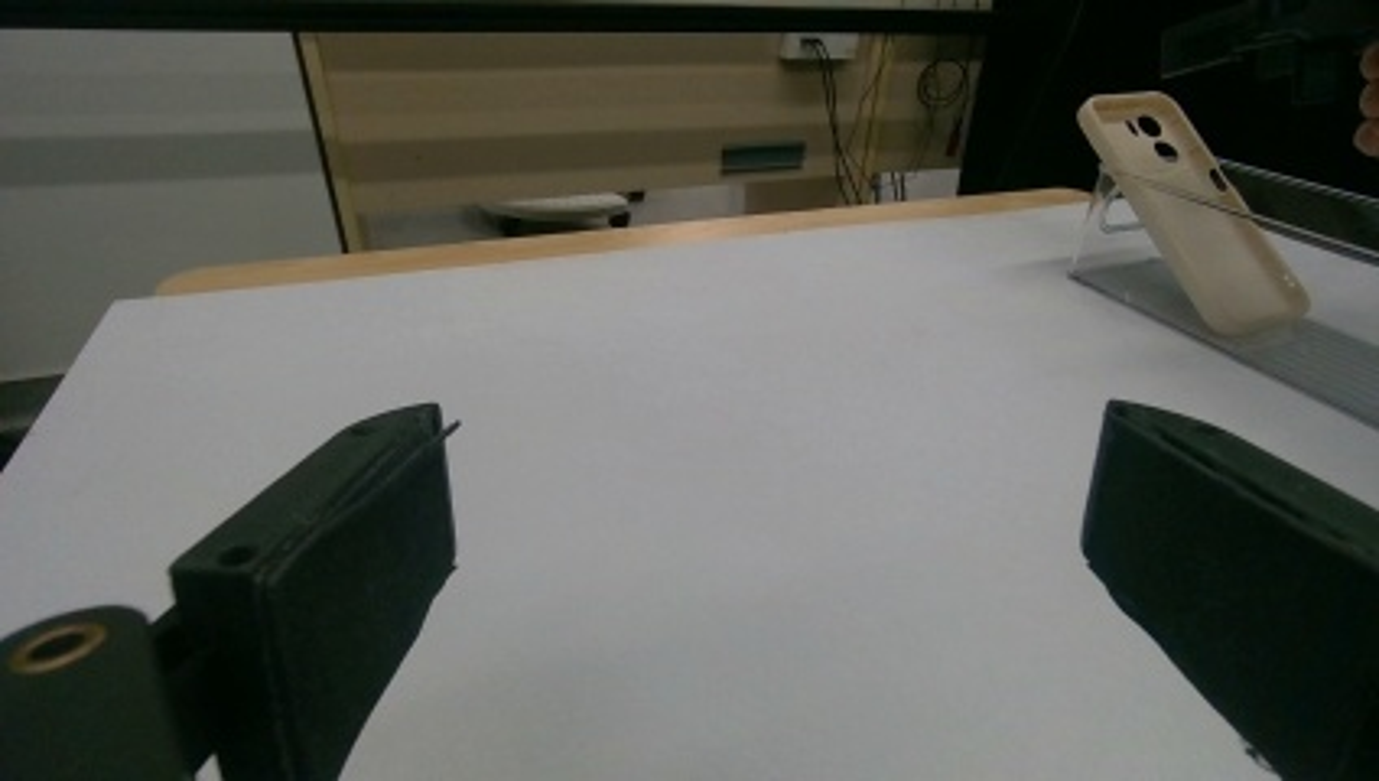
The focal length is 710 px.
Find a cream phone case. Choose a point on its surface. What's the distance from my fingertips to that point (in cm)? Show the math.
Where the fingertips would meet: pixel (751, 436), depth ≈ 11.4 cm
Cream phone case: pixel (1247, 294), depth ≈ 39.8 cm
Ahead = object depth - fingertip depth = 39.8 - 11.4 = 28.4 cm
Right of the fingertips ≈ 30.7 cm
Down from the fingertips ≈ -6.2 cm
Distance = sqrt(ahead^2 + right^2 + down^2) = sqrt(28.4^2 + 30.7^2 + (-6.2)^2) = 42.3 cm
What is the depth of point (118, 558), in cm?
22.9
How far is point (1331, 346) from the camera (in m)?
0.385
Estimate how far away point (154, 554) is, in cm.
23.0
